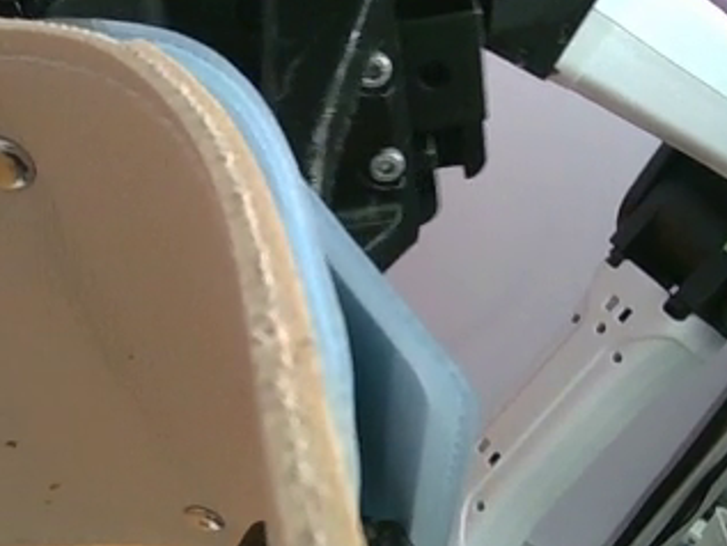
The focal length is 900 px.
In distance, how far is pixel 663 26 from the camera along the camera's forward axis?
0.331 metres

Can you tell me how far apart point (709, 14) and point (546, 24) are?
102 mm

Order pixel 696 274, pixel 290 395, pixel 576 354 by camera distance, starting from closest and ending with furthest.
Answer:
pixel 290 395, pixel 696 274, pixel 576 354

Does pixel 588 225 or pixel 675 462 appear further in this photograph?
pixel 675 462

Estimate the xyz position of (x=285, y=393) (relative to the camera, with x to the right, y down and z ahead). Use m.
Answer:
(-0.007, 0.010, 0.075)

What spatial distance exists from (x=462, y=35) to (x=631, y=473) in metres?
0.734

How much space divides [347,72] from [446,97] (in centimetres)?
5.0

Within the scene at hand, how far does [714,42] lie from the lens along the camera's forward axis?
349mm

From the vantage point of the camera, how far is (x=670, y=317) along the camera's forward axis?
1.487 feet

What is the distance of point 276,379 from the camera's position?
0.076 m

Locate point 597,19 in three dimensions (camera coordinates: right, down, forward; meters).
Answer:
(0.081, -0.088, 0.315)

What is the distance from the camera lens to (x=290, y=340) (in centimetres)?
7.8

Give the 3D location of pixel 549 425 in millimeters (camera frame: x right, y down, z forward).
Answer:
(98, 81, 485)

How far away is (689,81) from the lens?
35.3 centimetres

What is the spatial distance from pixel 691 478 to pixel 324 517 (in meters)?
0.825

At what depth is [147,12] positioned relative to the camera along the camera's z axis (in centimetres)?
16.6

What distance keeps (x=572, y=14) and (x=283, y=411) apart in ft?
0.872

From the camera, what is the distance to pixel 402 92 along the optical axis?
18.0 centimetres

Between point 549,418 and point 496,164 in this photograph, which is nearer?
point 549,418

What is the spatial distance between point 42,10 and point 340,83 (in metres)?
0.066

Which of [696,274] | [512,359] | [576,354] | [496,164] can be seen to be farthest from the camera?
[512,359]

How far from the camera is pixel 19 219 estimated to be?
0.388 feet

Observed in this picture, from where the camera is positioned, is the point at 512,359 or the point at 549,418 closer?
the point at 549,418
